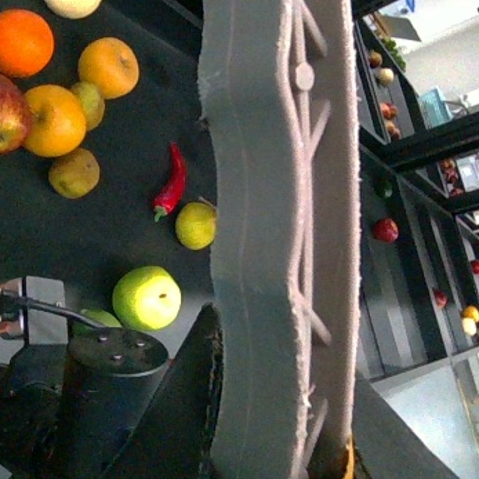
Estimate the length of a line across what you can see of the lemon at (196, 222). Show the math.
True size ≈ 6.9 cm
Opposite edges: (196, 202), (196, 249)
Size in the image = 249 - 202 = 47 px
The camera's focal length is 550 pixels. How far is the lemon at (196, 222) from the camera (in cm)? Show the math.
Distance from the camera = focal length · true size / size in the image = 550 · 6.9 / 47 = 80.7 cm
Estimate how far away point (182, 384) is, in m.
0.076
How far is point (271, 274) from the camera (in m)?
0.062
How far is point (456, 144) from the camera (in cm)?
154.6
